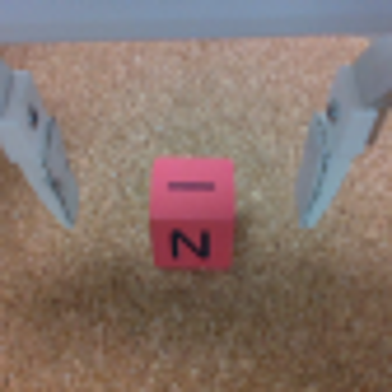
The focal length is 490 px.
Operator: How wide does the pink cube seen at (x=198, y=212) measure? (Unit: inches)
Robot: 1.1
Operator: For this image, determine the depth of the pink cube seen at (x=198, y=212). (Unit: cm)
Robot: 18.1
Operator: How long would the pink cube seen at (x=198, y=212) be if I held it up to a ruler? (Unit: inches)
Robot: 1.8
